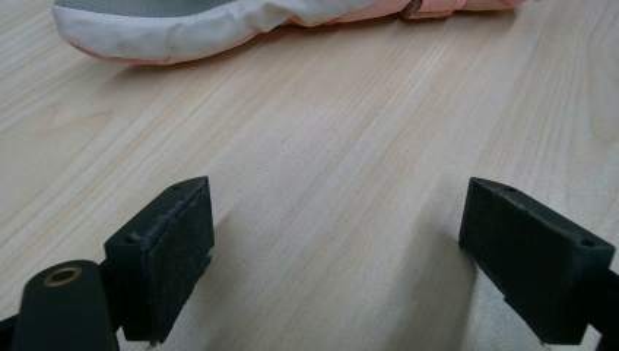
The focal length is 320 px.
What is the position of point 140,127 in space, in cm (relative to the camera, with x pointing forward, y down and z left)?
(12.3, -1.8, 6.5)

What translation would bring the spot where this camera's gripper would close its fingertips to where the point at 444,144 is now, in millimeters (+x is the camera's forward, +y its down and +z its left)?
(8, -18, -41)

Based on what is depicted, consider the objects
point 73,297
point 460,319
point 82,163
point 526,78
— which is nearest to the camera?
point 73,297

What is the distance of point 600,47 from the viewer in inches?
5.72

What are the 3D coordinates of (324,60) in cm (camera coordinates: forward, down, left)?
(14.0, -5.1, -0.7)

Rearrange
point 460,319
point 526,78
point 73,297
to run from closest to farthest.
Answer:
1. point 73,297
2. point 460,319
3. point 526,78

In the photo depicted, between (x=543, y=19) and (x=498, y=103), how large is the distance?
0.215 ft

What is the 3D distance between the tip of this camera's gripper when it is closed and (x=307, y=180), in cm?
1.2

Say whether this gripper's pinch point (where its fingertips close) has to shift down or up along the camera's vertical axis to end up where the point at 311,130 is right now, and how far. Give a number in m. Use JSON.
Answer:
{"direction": "up", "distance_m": 0.024}

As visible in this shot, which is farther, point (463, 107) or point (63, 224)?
point (463, 107)

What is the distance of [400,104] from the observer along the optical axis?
12.9 centimetres

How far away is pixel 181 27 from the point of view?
117 millimetres

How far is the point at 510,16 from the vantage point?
0.510 ft

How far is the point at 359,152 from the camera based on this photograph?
11.8 cm

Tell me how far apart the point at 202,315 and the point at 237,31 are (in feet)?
0.342

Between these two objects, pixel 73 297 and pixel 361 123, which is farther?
pixel 361 123

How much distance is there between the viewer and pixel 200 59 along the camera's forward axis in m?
0.140

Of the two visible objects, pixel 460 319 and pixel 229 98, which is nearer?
pixel 460 319

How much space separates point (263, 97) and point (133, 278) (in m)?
0.092

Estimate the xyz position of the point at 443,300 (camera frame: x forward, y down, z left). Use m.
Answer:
(0.094, 0.038, -0.040)

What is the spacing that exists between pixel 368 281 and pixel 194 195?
0.191 feet

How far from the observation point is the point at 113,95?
13.1 centimetres

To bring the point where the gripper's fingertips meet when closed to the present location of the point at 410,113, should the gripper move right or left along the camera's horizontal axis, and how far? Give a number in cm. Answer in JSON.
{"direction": "right", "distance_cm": 3.1}

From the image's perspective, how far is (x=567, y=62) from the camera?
0.141 metres

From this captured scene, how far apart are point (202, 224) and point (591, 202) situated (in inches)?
5.05

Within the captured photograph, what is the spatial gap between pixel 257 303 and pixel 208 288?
0.016 m

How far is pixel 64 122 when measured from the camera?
4.88 inches
